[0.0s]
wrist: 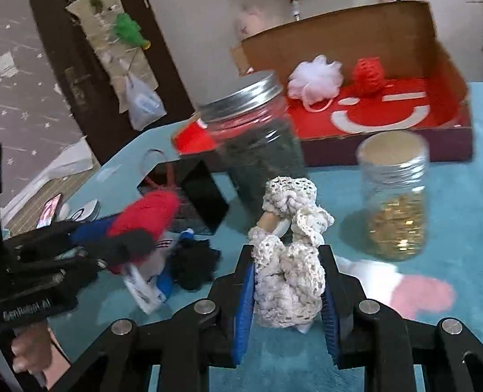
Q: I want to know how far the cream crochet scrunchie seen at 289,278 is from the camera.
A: As far as I can tell, the cream crochet scrunchie seen at 289,278 is 3.8 inches from the camera.
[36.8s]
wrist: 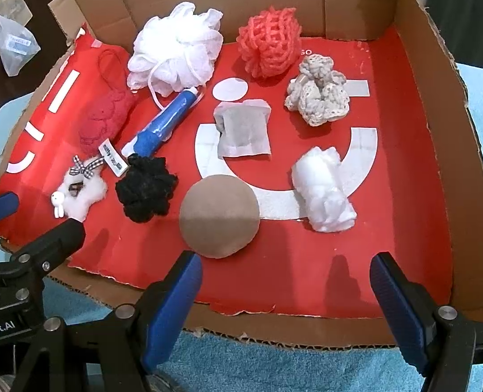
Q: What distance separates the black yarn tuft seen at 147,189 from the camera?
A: The depth of the black yarn tuft seen at 147,189 is 6.7 inches.
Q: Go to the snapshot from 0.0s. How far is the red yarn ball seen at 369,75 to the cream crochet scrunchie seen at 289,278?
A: Measured point to point, the red yarn ball seen at 369,75 and the cream crochet scrunchie seen at 289,278 are 14.1 inches apart.
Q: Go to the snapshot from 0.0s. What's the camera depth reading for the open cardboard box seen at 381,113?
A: From where the picture was taken, the open cardboard box seen at 381,113 is about 12.5 inches away.
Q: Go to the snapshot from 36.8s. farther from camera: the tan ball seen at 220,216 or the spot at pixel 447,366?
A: Of the pair the tan ball seen at 220,216 and the spot at pixel 447,366, the one farther out is the tan ball seen at 220,216.
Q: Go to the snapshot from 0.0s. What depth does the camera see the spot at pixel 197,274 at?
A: The spot at pixel 197,274 sits 8.3 inches from the camera.
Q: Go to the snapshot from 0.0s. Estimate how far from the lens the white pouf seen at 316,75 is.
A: From the lens, the white pouf seen at 316,75 is about 15.4 inches away.
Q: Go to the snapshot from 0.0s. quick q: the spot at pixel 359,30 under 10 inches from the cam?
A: Nope
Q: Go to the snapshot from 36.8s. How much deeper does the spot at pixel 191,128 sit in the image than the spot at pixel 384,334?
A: The additional distance from the camera to the spot at pixel 191,128, beyond the spot at pixel 384,334, is 4.6 inches.
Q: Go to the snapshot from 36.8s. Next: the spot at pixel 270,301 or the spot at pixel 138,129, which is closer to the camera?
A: Comparing how far the spot at pixel 270,301 and the spot at pixel 138,129 are from the camera, the nearer is the spot at pixel 270,301.
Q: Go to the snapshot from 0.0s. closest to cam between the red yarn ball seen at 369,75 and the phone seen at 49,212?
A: Of the red yarn ball seen at 369,75 and the phone seen at 49,212, the camera is closer to the red yarn ball.
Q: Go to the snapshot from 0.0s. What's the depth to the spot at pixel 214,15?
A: The spot at pixel 214,15 sits 52.6 inches from the camera.
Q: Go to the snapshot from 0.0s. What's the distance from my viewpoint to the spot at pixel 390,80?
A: The spot at pixel 390,80 is at a depth of 15.3 inches.
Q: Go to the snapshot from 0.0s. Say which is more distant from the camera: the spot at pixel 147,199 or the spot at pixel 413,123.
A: Looking at the spot at pixel 147,199 and the spot at pixel 413,123, the one further back is the spot at pixel 413,123.
